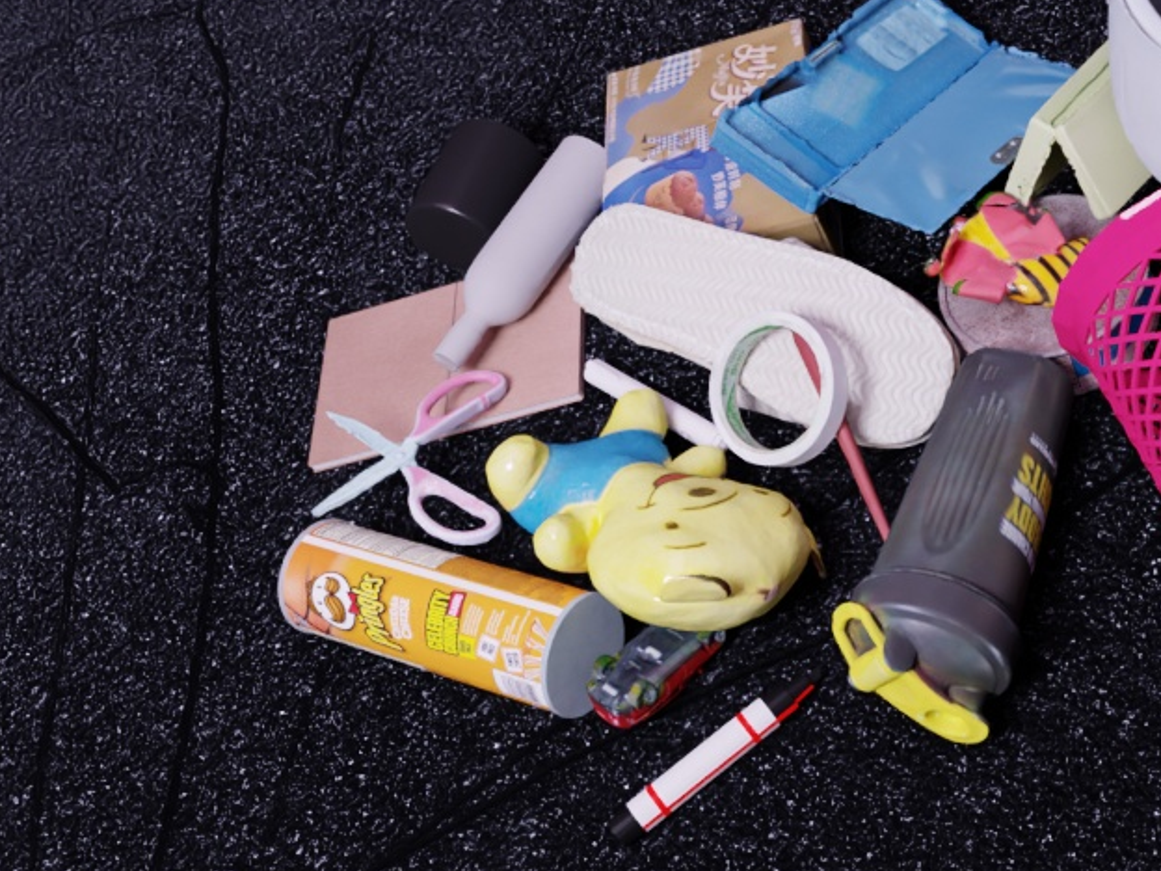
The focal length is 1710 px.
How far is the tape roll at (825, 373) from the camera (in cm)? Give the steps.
Opposite edges: (778, 311), (778, 468)
Actual size across the view ≈ 9.4 cm
Apparent size = 468 - 311 = 157 px
Depth = focal length × actual size / apparent size = 1710 × 9.4 / 157 = 102.4 cm
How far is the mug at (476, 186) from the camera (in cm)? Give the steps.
Opposite edges: (512, 126), (422, 251)
Actual size across the view ≈ 11.6 cm
Apparent size = √((512 - 422)² + (251 - 126)²) = 154 px
Depth = focal length × actual size / apparent size = 1710 × 11.6 / 154 = 128.8 cm
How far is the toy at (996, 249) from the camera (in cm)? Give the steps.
Opposite edges: (956, 218), (1065, 277)
Actual size across the view ≈ 7.4 cm
Apparent size = √((1065 - 956)² + (277 - 218)²) = 124 px
Depth = focal length × actual size / apparent size = 1710 × 7.4 / 124 = 102.0 cm
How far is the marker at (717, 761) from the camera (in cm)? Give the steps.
Opposite edges: (613, 836), (810, 677)
Actual size across the view ≈ 14.2 cm
Apparent size = √((810 - 613)² + (836 - 677)²) = 253 px
Depth = focal length × actual size / apparent size = 1710 × 14.2 / 253 = 96.0 cm
